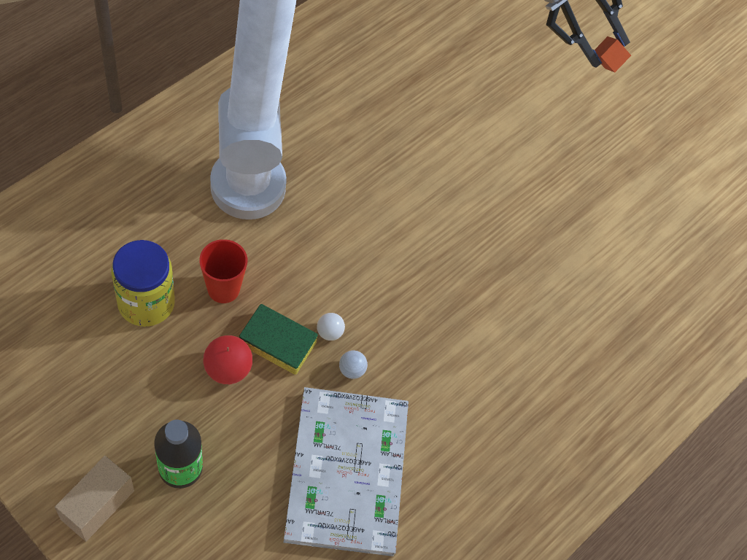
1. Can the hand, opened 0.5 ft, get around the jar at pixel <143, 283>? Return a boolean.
True
